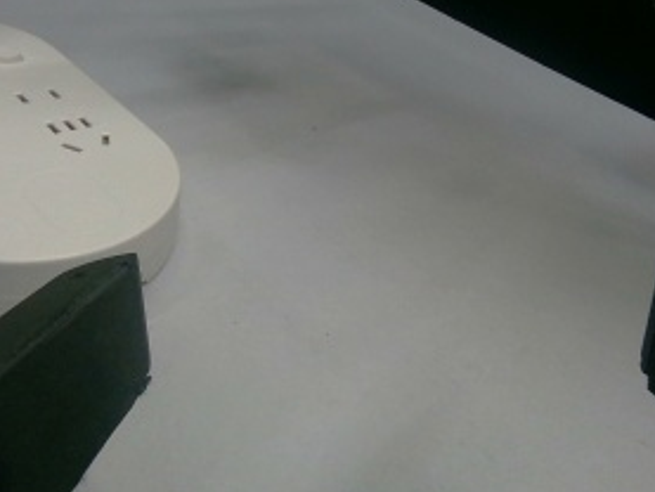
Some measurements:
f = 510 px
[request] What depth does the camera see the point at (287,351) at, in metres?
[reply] About 0.187 metres from the camera.
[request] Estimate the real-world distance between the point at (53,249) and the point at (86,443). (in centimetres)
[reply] Just about 10.0 centimetres.
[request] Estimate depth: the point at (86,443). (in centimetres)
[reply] That's 7.4 centimetres.
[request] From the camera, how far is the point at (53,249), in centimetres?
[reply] 15.7 centimetres from the camera.
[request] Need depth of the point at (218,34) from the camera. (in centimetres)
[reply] I'd estimate 39.2 centimetres.
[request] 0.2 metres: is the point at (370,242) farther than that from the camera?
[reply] Yes.
